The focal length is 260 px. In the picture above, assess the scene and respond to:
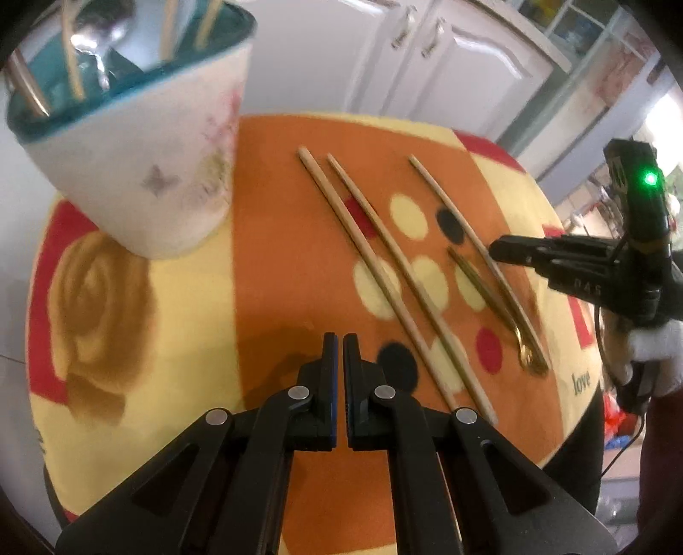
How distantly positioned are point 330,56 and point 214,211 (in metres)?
0.463

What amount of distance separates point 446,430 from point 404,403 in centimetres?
1.7

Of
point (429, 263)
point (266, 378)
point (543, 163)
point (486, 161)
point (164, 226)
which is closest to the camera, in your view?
point (164, 226)

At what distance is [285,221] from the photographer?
16.8 centimetres

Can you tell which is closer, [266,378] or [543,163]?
[266,378]

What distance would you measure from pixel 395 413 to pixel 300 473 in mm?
84

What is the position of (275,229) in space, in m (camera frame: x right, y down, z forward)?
(-0.040, -0.032, 0.164)

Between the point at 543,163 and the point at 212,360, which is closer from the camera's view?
the point at 212,360

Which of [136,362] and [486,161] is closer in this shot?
[136,362]

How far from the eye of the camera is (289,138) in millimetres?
200

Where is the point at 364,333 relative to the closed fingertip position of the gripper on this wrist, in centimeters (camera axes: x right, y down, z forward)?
(1.6, -0.3, 2.1)

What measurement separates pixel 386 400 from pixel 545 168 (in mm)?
1109

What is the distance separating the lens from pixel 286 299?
0.487 feet

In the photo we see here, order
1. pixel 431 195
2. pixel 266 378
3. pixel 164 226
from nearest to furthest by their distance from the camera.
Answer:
pixel 164 226
pixel 266 378
pixel 431 195

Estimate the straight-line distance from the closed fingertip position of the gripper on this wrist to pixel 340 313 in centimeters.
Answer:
2.7

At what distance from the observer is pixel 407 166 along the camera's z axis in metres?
0.222

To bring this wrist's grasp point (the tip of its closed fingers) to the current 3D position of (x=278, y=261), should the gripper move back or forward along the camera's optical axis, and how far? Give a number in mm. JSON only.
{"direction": "forward", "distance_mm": 26}

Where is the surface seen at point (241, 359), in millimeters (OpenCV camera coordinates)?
(-51, 43, 129)

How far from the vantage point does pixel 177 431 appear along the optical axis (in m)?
0.104

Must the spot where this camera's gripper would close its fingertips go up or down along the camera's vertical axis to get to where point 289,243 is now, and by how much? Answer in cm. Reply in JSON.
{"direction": "up", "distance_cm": 5.7}

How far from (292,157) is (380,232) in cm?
9.3

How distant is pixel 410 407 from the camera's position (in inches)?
2.84

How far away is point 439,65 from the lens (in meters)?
0.409

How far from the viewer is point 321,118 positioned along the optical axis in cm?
22.2

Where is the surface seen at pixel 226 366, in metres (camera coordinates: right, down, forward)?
(-0.059, 0.046, 0.126)

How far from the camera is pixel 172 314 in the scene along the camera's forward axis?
5.03 inches

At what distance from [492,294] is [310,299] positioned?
0.144m
